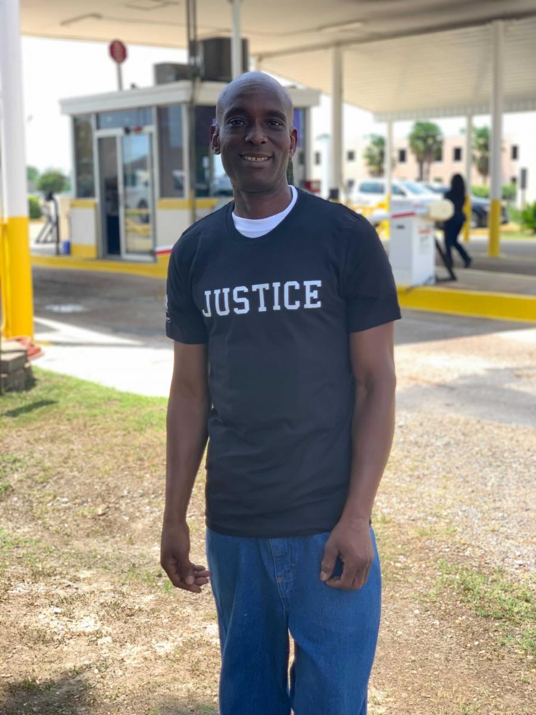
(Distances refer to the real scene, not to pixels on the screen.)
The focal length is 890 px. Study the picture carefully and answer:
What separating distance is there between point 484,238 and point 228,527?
90.2 feet

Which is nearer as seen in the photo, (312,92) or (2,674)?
(2,674)

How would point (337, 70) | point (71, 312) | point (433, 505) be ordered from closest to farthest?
point (433, 505)
point (71, 312)
point (337, 70)

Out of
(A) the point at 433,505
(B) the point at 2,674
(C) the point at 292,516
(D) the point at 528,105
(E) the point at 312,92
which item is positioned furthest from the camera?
(D) the point at 528,105

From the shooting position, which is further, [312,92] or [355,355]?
[312,92]

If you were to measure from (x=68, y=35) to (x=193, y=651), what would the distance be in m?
19.1

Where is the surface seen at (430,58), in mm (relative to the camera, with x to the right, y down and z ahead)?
(3946, -7261, 21688)

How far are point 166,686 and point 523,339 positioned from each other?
7.67m

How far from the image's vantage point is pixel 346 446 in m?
2.06

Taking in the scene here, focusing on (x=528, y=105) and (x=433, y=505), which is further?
(x=528, y=105)

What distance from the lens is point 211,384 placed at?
2164mm

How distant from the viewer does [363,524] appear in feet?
6.52

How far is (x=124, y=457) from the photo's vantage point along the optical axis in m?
5.74

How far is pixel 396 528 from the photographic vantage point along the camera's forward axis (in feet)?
15.0

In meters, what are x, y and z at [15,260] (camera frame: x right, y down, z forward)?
(-2.49, -0.96, 8.78)

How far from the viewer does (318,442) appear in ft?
6.63

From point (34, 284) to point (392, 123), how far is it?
16.3 metres

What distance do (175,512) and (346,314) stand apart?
2.22 ft

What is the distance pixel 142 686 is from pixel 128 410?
3724 mm

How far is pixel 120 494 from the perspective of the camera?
16.9ft

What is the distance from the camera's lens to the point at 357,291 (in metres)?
2.01

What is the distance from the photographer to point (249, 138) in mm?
2053

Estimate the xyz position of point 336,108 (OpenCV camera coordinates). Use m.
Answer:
(1.66, -6.02, 21.53)
